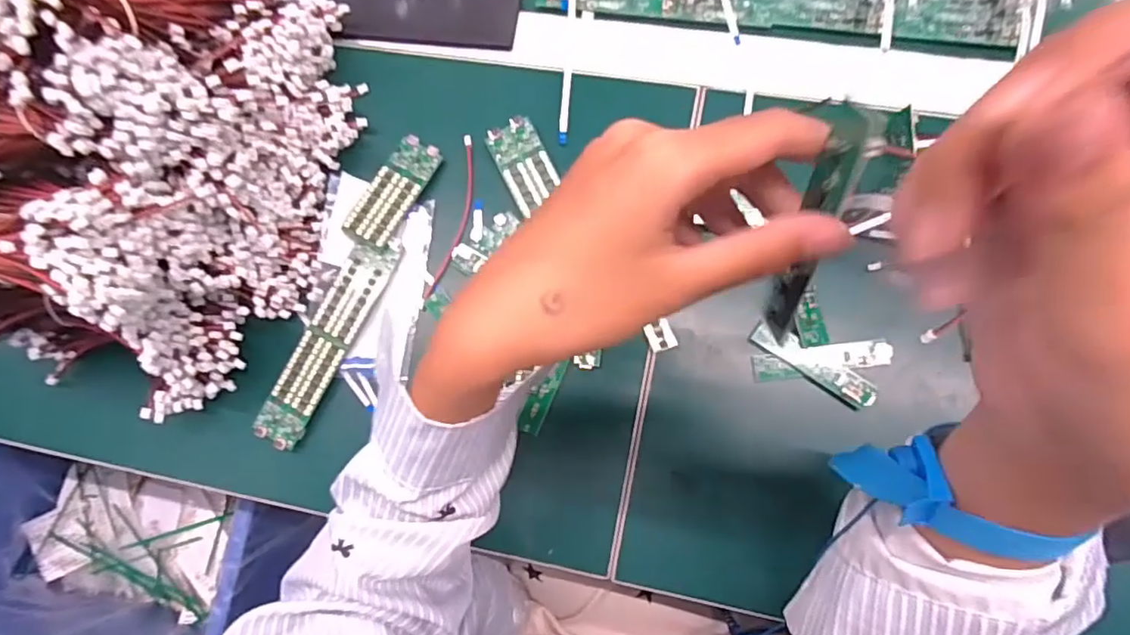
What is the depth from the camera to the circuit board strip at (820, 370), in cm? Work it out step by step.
Opposite edges: (759, 320), (875, 396)
True size across the view ≈ 9.1 cm
Apparent size = √((875 - 759)² + (396 - 320)²) = 139 px
Focal length ≈ 570 px
Distance from the camera = focal length · true size / apparent size = 570 · 9.1 / 139 = 37.3 cm
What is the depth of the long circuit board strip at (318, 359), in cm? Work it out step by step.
Opposite edges: (379, 248), (270, 443)
True size across the view ≈ 16.0 cm
Apparent size = √((379 - 270)² + (443 - 248)²) = 223 px
Distance from the camera = focal length · true size / apparent size = 570 · 16.0 / 223 = 40.9 cm
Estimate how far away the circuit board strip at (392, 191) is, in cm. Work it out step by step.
Opposite edges: (425, 144), (359, 243)
True size across the view ≈ 8.6 cm
Apparent size = √((425 - 359)² + (243 - 144)²) = 119 px
Distance from the camera = focal length · true size / apparent size = 570 · 8.6 / 119 = 41.2 cm
